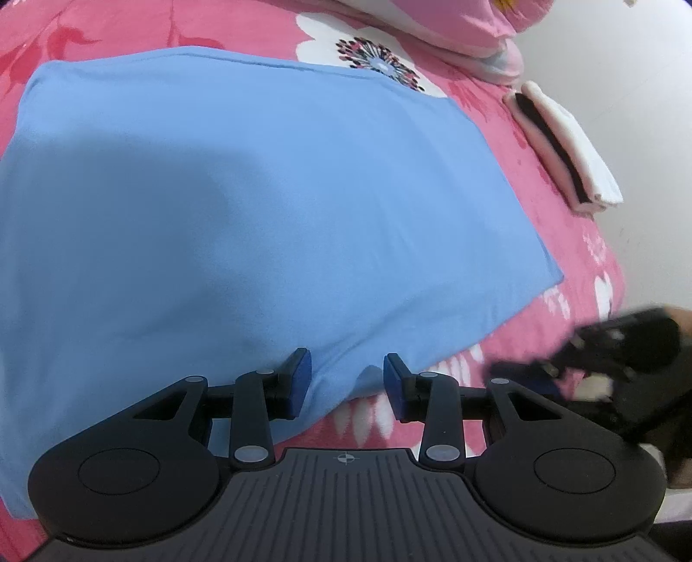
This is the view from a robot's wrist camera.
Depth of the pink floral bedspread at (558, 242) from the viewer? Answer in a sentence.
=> Relative to the camera, the pink floral bedspread at (558, 242) sits at a depth of 35 cm.
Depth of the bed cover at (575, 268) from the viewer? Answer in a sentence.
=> Relative to the camera, the bed cover at (575, 268) sits at a depth of 36 cm.
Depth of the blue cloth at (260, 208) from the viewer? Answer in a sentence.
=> Relative to the camera, the blue cloth at (260, 208) sits at a depth of 16 cm.
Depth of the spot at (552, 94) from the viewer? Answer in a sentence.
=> Relative to the camera, the spot at (552, 94) sits at a depth of 73 cm.
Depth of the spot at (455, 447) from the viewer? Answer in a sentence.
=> Relative to the camera, the spot at (455, 447) sits at a depth of 6 cm.
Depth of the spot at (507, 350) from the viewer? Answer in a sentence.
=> Relative to the camera, the spot at (507, 350) sits at a depth of 22 cm.
